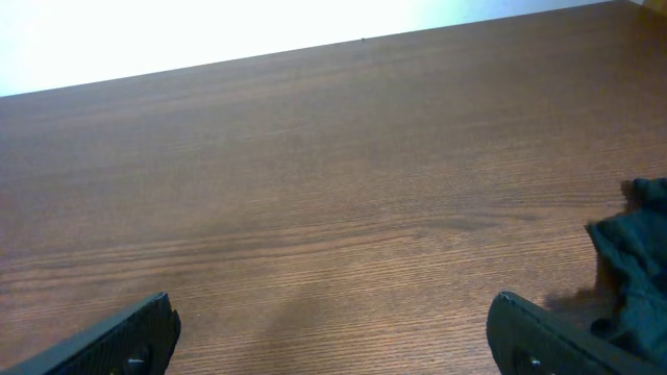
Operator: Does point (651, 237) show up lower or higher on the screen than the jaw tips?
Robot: Higher.
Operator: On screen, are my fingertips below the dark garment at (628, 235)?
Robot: Yes.
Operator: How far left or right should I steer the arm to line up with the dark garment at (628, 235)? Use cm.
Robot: 21.8 centimeters right.
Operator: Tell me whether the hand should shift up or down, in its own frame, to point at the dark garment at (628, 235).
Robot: Down.
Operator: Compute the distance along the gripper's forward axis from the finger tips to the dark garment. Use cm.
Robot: 13.8 centimeters.
